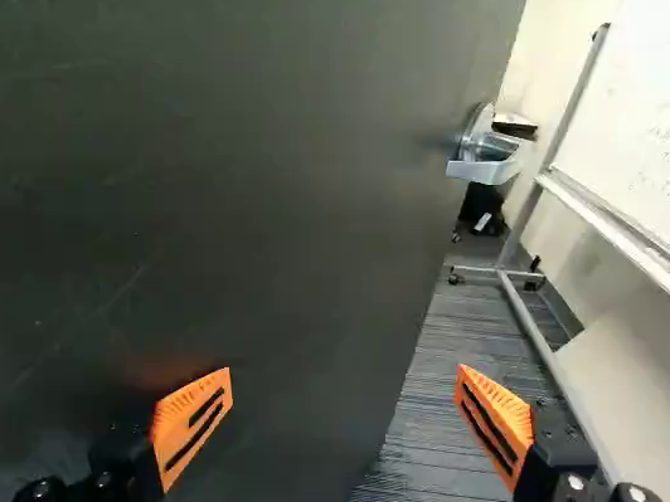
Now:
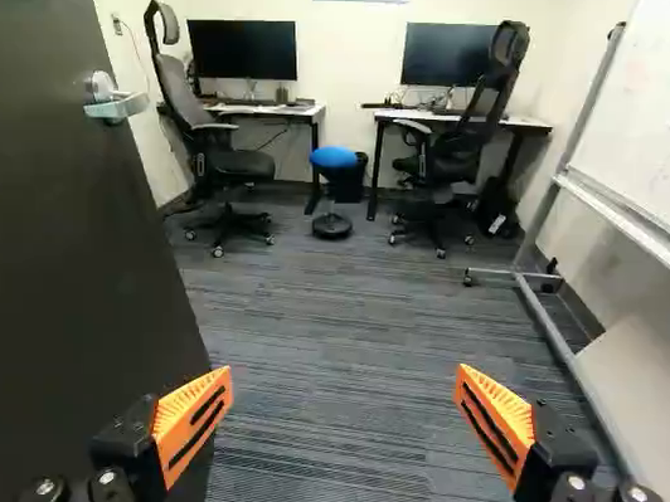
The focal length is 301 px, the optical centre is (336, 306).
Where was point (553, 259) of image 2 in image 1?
[536, 258]
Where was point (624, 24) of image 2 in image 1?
[608, 26]
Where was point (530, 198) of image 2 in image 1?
[515, 196]
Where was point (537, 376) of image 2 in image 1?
[517, 373]
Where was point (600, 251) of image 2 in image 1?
[580, 251]
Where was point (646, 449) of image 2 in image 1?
[619, 446]
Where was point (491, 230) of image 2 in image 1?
[477, 228]
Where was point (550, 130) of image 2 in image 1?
[536, 129]
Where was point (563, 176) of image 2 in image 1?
[546, 176]
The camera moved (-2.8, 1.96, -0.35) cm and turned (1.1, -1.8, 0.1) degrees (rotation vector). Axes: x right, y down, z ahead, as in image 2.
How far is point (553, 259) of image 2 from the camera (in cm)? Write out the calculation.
In image 1: (536, 258)
Lens distortion: small
With the camera's turn undone = (536, 258) rotated by (-1.1, 1.8, -0.1) degrees = (549, 263)
Disparity in x = 549 - 553 = -4 px, too small to triangulate
Estimated depth ≈ 189.9 cm
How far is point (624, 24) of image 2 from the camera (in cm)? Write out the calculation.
In image 1: (608, 26)
Lens distortion: too large to triangulate
Estimated depth ≈ 109.1 cm
